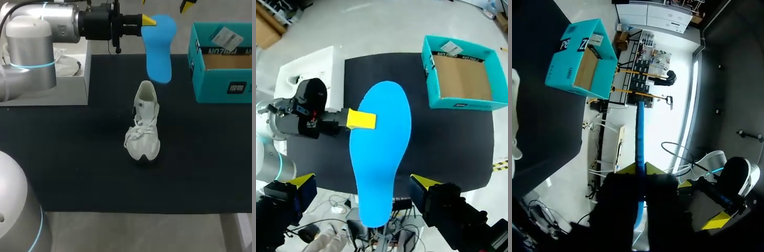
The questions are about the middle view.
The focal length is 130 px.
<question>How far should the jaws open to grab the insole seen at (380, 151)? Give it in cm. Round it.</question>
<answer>About 8 cm.</answer>
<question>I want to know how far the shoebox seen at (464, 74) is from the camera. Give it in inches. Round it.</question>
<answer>About 18 in.</answer>
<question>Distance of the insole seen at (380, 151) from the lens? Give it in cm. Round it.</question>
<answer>About 18 cm.</answer>
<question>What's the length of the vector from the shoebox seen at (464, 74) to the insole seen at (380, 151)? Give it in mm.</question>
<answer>About 637 mm.</answer>
